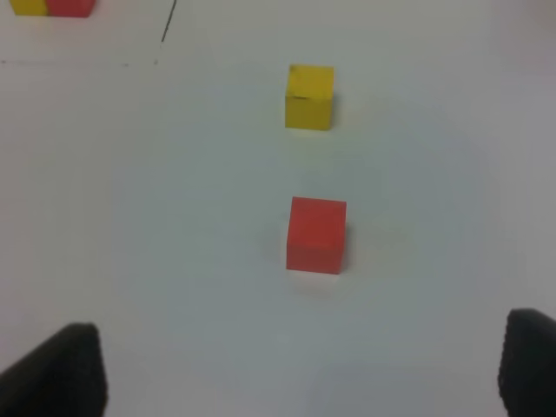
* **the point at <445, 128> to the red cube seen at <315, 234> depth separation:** 0.115 m.
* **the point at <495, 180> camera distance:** 0.450 m.
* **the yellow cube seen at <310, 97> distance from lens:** 0.451 m.
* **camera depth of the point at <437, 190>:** 0.443 m.
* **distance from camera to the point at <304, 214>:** 0.381 m.
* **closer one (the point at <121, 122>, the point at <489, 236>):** The point at <489, 236>.
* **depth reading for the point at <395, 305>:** 0.381 m.
